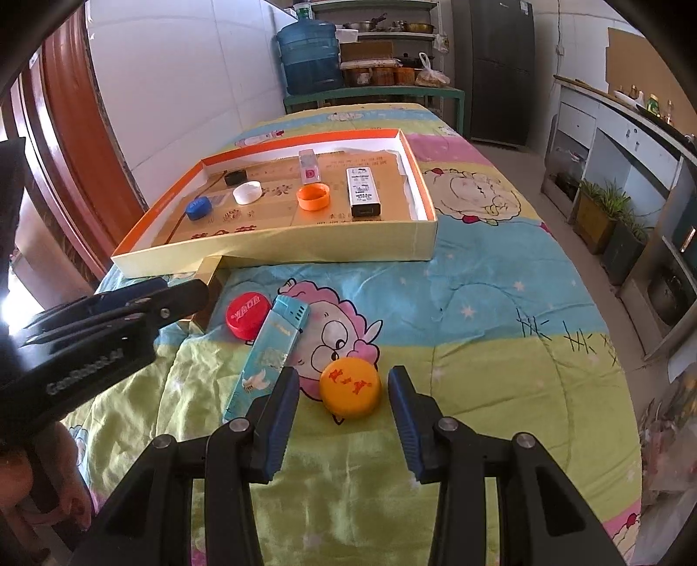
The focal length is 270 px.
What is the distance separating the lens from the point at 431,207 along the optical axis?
0.164 meters

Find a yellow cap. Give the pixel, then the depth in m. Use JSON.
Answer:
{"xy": [350, 388], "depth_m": 0.120}

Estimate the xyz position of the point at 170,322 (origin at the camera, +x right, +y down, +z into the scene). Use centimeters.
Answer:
(-9.0, 1.0, 11.5)

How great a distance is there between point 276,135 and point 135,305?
50.7cm

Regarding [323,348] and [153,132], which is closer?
[323,348]

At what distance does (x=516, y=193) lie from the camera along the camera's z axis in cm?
23.6

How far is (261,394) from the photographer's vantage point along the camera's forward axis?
0.403ft

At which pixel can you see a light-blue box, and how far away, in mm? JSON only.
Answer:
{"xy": [270, 353], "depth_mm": 137}

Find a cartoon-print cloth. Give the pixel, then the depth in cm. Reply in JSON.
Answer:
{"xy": [479, 305], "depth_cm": 15.3}

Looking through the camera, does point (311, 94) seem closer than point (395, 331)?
No

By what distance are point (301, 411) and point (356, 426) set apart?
2.8 cm

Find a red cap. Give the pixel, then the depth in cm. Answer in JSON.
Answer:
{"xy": [245, 315], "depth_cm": 15.3}

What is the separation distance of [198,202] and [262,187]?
0.075m

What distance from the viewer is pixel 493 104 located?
1.420 metres

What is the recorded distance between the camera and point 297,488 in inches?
3.94

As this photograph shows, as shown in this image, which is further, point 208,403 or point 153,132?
point 153,132

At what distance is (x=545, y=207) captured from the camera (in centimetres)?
110.7

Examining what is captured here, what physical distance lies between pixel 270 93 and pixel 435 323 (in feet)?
3.599

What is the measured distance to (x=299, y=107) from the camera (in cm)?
104.8

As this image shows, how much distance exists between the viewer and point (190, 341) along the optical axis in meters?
0.158

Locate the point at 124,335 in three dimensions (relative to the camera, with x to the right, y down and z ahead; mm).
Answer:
(-77, 11, 68)
